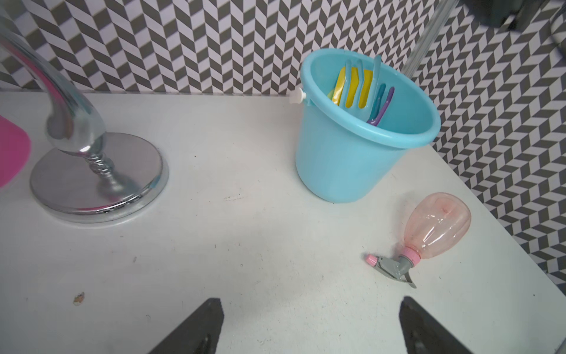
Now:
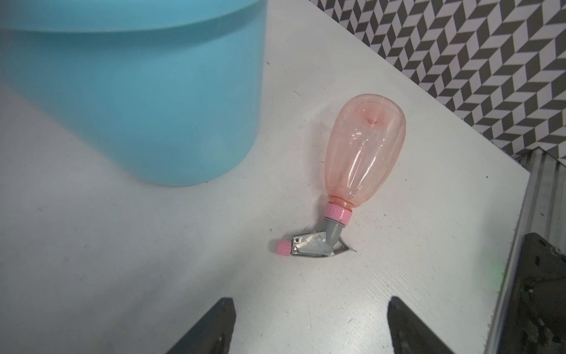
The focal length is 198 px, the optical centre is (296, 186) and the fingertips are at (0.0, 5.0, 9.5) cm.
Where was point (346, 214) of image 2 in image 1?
[417, 258]
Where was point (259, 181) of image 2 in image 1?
[361, 215]
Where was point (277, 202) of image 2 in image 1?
[369, 232]
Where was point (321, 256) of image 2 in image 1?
[392, 277]
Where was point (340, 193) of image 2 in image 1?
[415, 244]
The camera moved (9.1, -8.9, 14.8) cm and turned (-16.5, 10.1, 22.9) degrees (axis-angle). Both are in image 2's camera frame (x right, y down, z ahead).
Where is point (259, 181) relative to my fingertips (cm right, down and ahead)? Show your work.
Match in image 1: (361, 215)
Lens distortion: small
Without the rotation = (361, 215) rotated by (16.5, -10.1, -22.9) degrees = (320, 139)
Disparity in x = 320 - 259 = 61 px
Pixels from centre = 320 - 296 = 24 px
Depth = (focal length * move right - pixels from centre * move ahead) / disparity = (198 * 9.1 - 24 * 14.8) / 61 = (1801.8 - 355.2) / 61 = 1446.6 / 61 = 23.7 cm
Right of the camera = (x - centre x) * depth / focal length = (259 - 296) * 23.7 / 198 = -4.4 cm
Down from the camera = (y - centre y) * depth / focal length = (181 - 186) * 23.7 / 198 = -0.6 cm
From the fingertips = (right, down, depth) - fingertips = (-4.4, -0.6, 23.7) - (0.0, 5.0, 9.5) = (-4.4, -5.6, 14.2) cm
Between the fingers? no
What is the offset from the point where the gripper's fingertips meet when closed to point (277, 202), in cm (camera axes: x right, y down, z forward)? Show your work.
Match in image 1: (369, 232)
Lens distortion: small
Without the rotation = (369, 232) rotated by (16.5, -10.1, -22.9) degrees = (332, 151)
Disparity in x = 332 - 277 = 55 px
Pixels from centre = 332 - 296 = 36 px
Depth = (focal length * move right - pixels from centre * move ahead) / disparity = (198 * 9.1 - 36 * 14.8) / 55 = (1801.8 - 532.8) / 55 = 1269 / 55 = 23.1 cm
Right of the camera: about -2.2 cm
Down from the camera: about 1.7 cm
From the fingertips = (right, down, depth) - fingertips = (-2.2, 1.7, 23.1) - (0.0, 5.0, 9.5) = (-2.2, -3.3, 13.6) cm
Between the fingers? no
